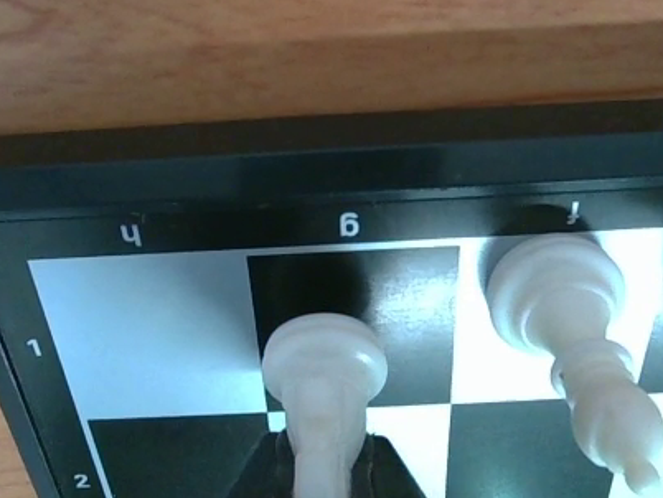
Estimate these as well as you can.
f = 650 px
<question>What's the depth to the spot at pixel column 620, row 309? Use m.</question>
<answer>0.093</answer>
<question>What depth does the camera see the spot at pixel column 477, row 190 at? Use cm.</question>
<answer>9.0</answer>
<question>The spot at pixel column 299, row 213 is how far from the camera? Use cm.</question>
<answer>9.2</answer>
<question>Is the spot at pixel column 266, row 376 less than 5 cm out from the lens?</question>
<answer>no</answer>
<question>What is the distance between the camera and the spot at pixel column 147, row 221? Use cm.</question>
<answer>9.2</answer>
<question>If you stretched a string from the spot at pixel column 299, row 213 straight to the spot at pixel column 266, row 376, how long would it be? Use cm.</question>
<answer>2.6</answer>
